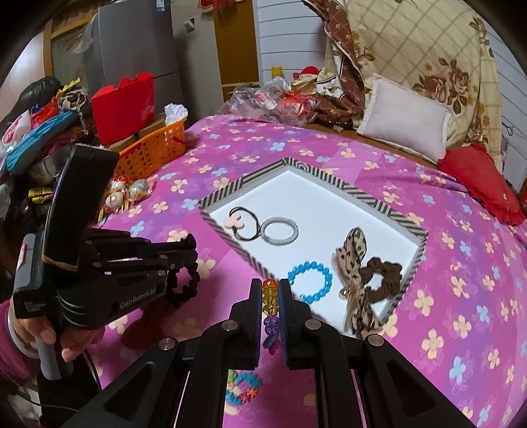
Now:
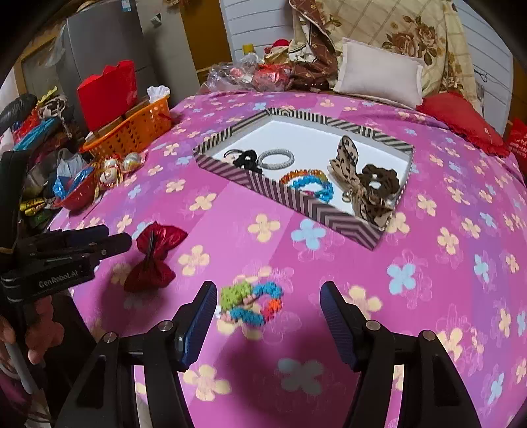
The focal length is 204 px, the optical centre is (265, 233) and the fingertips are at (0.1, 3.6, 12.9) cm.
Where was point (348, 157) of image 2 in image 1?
[355, 251]
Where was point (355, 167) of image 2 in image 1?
[359, 263]
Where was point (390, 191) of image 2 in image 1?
[389, 293]
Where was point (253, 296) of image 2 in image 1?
[235, 383]
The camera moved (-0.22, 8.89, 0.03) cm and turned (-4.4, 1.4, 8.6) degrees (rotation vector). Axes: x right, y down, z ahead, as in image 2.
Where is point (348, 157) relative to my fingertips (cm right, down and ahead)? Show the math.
Match in image 1: (355, 251)
Lens distortion: too large to triangulate
Depth by eye ≈ 24.0 cm
Right of the camera ≈ 11.0 cm
Down from the camera ≈ -10.2 cm
From the fingertips = (right, down, depth) − fingertips = (11.0, -10.2, 24.0) − (0.1, 3.6, 12.9) = (10.9, -13.8, 11.1) cm
Would the fingertips close on that exact spot? no
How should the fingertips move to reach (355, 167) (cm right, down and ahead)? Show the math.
Match in image 1: (359, 263)
Lens distortion: too large to triangulate
Depth by eye ≈ 23.3 cm
Right of the camera ≈ 11.5 cm
Down from the camera ≈ -8.6 cm
From the fingertips = (right, down, depth) − fingertips = (11.5, -8.6, 23.3) − (0.1, 3.6, 12.9) = (11.4, -12.2, 10.4) cm
Would the fingertips close on that exact spot? no
